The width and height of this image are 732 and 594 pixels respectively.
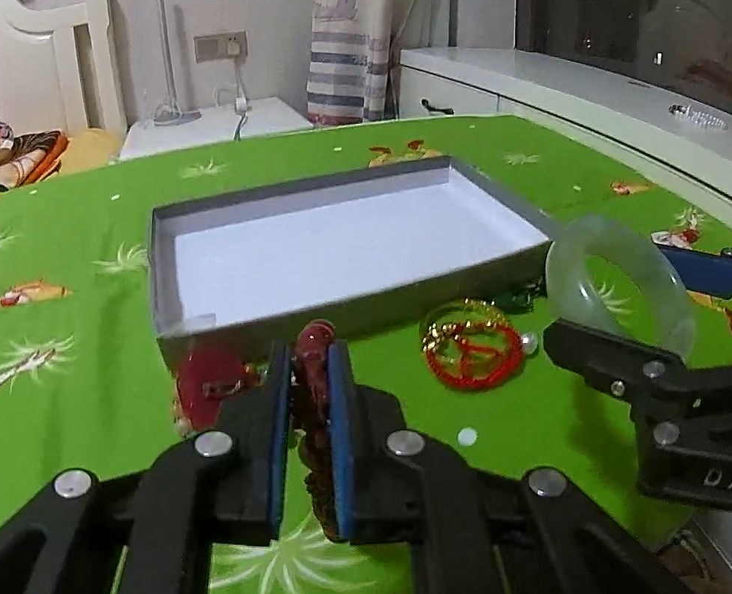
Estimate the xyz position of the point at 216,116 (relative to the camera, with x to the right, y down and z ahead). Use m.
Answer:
(-0.450, -0.548, 1.267)

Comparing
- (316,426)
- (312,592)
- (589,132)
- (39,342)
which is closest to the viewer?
(316,426)

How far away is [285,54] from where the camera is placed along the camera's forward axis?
1.389 meters

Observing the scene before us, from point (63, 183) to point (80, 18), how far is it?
39.13 inches

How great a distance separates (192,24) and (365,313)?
1391 mm

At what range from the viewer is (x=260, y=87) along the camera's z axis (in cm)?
142.0

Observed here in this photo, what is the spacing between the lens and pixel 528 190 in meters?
0.457

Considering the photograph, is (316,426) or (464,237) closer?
(316,426)

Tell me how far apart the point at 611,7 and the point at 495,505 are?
48.96 inches

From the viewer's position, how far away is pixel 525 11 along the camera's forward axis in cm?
106.4

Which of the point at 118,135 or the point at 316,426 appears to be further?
the point at 118,135

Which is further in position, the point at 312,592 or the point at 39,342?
the point at 39,342

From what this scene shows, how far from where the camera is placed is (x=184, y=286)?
31.4 cm

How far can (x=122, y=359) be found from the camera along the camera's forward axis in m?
0.256

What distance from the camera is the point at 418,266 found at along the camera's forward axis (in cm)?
34.2

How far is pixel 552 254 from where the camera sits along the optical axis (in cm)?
17.0

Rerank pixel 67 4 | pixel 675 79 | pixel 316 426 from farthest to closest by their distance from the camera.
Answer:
1. pixel 67 4
2. pixel 675 79
3. pixel 316 426

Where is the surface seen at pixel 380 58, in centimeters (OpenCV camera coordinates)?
(4.8, -57.5, 100.8)

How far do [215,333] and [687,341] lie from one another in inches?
9.07

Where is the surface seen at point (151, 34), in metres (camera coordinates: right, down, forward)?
(-0.670, -0.827, 1.166)

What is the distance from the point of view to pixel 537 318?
0.973ft

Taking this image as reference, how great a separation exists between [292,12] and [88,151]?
81.1 cm

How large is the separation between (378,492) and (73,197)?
1.717 feet
